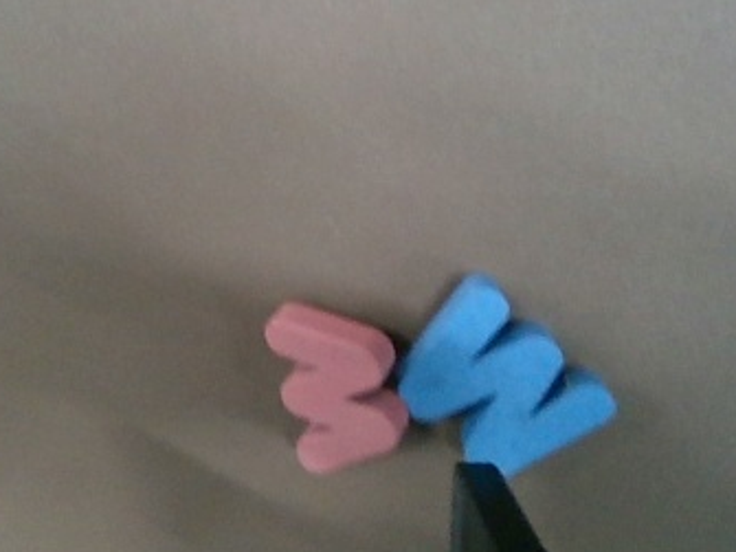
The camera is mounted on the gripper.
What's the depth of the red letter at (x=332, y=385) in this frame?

About 17.4 centimeters.

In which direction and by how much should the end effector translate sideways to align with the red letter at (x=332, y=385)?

Something like 2.6 centimeters right.

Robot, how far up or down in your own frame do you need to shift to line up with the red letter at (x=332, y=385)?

Target offset 2.0 centimeters up.

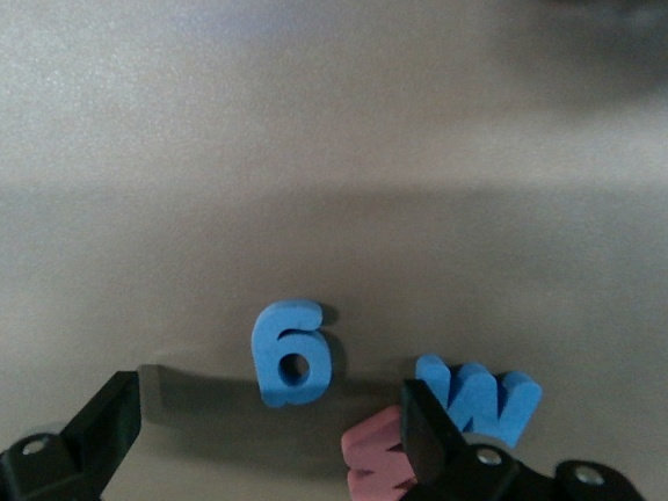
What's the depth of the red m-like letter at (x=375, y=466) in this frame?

About 14.5 centimeters.

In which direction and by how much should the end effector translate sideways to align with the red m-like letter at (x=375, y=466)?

Something like 3.5 centimeters right.

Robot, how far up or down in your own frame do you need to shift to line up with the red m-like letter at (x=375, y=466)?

Target offset 1.4 centimeters down.

